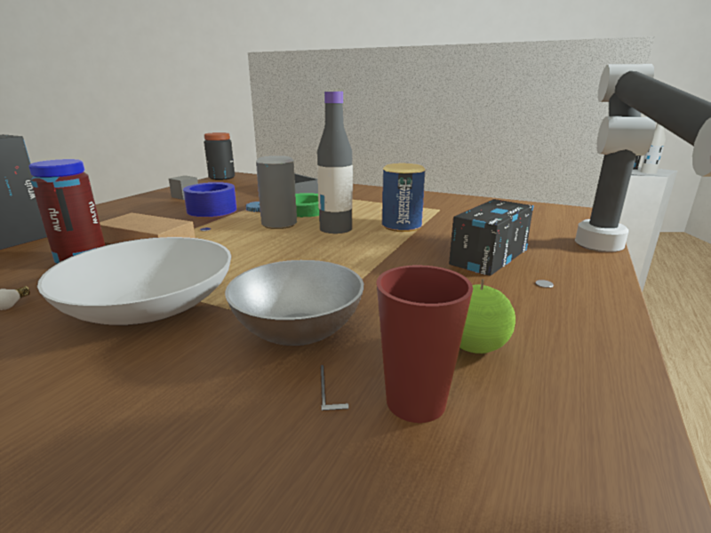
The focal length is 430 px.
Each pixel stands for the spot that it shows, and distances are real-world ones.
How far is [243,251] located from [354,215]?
0.27m

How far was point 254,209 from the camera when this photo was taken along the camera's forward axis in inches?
34.59

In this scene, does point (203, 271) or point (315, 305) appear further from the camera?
point (203, 271)

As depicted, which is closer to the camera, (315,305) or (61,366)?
(61,366)

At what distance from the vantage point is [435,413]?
0.33m

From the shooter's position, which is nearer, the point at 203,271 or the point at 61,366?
the point at 61,366

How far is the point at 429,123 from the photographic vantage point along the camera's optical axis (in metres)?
1.14

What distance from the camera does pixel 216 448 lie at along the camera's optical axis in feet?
1.00

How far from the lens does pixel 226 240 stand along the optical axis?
0.72 m

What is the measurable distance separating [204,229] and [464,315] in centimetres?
59.1

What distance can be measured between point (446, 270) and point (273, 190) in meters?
0.48

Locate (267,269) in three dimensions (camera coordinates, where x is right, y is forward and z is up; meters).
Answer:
(-0.099, 0.486, -0.004)

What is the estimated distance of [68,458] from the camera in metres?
0.30

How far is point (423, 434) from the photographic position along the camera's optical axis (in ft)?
1.04

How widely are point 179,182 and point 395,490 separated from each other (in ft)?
2.87

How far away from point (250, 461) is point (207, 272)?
308 mm

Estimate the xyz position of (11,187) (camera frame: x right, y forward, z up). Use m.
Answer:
(-0.542, 0.673, 0.124)

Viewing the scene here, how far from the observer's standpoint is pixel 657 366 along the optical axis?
39.6 cm

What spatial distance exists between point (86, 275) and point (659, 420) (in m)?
0.60

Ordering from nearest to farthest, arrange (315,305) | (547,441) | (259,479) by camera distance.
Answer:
(259,479) < (547,441) < (315,305)

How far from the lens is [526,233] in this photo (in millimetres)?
655

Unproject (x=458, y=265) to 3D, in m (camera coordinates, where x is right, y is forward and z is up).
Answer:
(0.147, 0.611, 0.002)

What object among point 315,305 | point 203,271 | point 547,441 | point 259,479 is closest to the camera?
point 259,479
